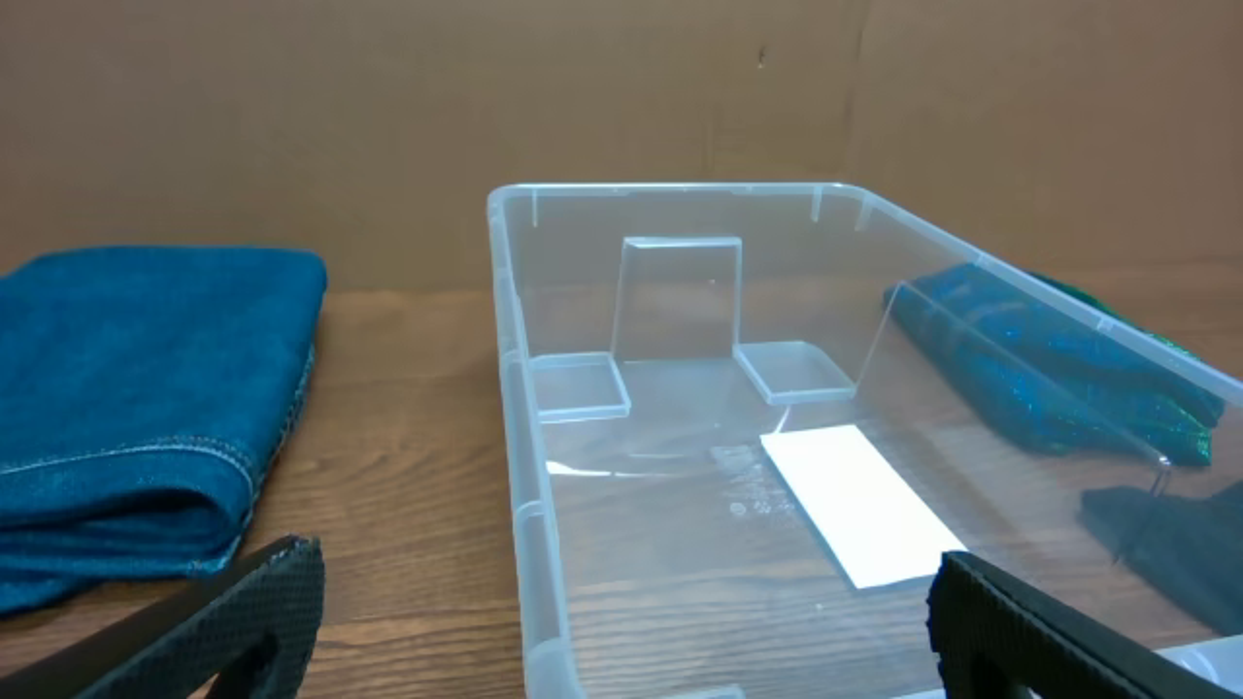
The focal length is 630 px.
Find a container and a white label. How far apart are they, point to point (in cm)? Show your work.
Container: pixel (727, 313), depth ≈ 48.6 cm
White label: pixel (886, 536), depth ≈ 34.0 cm
Difference across the image ≈ 14.4 cm
Depth difference = 48.6 − 34.0 = 14.6 cm
Straight-line distance = √(difference across the image² + depth difference²) = √(14.4² + 14.6²) = 20.5 cm
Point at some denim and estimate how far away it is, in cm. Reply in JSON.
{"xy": [158, 336], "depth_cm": 38.4}
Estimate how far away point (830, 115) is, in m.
0.609
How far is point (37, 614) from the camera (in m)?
0.273
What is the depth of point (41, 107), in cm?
46.9
